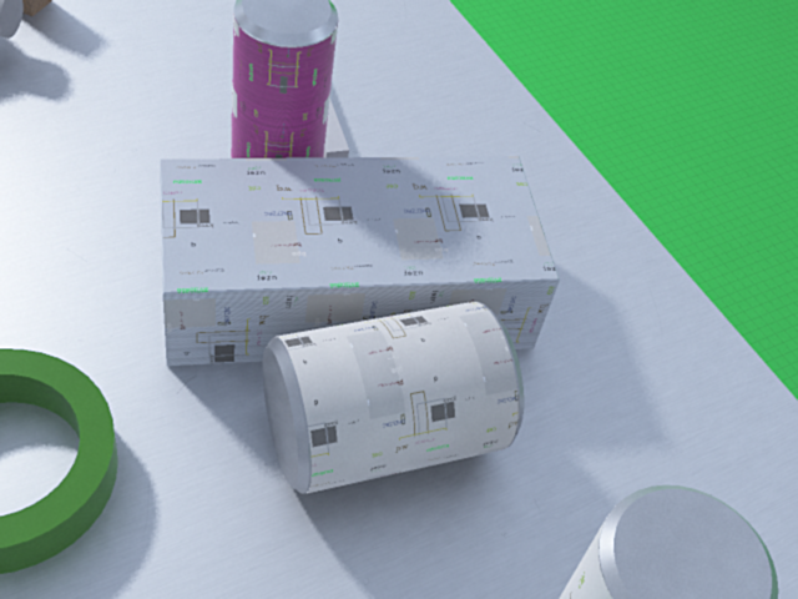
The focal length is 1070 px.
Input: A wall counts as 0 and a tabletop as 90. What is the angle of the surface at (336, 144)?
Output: About 89 degrees
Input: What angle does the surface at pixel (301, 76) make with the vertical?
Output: About 0 degrees
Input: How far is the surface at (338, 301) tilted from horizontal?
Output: About 90 degrees
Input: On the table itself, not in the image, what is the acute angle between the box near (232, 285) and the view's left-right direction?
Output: About 9 degrees
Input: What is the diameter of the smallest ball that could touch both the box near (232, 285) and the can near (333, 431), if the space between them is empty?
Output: About 0.005 m
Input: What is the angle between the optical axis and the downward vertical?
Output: About 40 degrees
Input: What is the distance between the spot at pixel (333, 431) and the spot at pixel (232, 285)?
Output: About 0.095 m
